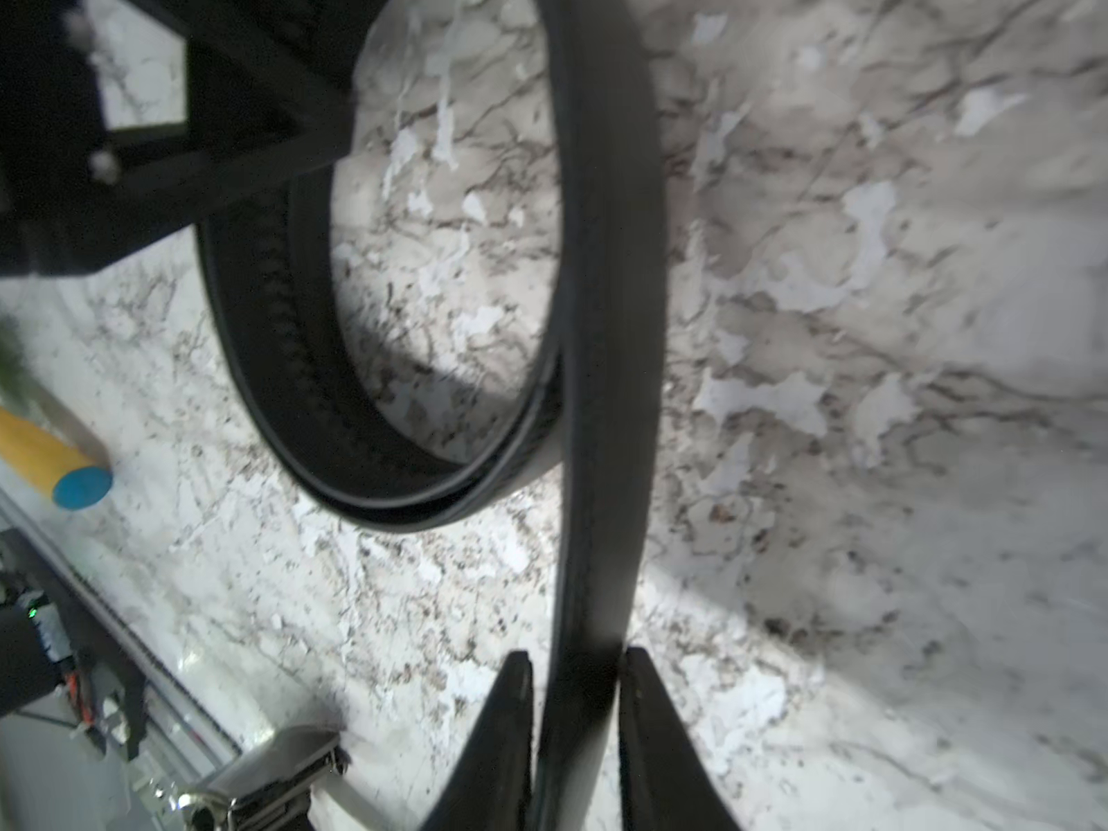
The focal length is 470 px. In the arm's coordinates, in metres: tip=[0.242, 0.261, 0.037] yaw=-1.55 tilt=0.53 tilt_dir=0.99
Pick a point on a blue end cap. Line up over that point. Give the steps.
Blue end cap: pixel (86, 483)
Spot straight below the gripper: (621, 595)
Gap right in the picture ≈ -0.308 m
Gap up in the picture ≈ -0.015 m (measured in the arm's xy plane; from this camera angle, the point appears above the landing spot)
Picture right, in the arm's axes = (cos(yaw), sin(yaw)) = (cos(-1.55), sin(-1.55)) = (0.021, -1.000)
Picture up, in the arm's axes = (-sin(yaw), cos(yaw)) = (1.000, 0.021)
Move = gap right × picture right + gap up × picture up = -0.308 × (0.021, -1.000) + (-0.015) × (1.000, 0.021) = (-0.021, 0.308) m
Goal = tip + move = (0.242, 0.261) + (-0.021, 0.308) = (0.221, 0.569) m
Length of the move = √((-0.021)² + 0.308²) = 0.309 m
Lined up to begin with (within 0.02 m)? 0.309 ≥ 0.02, so no
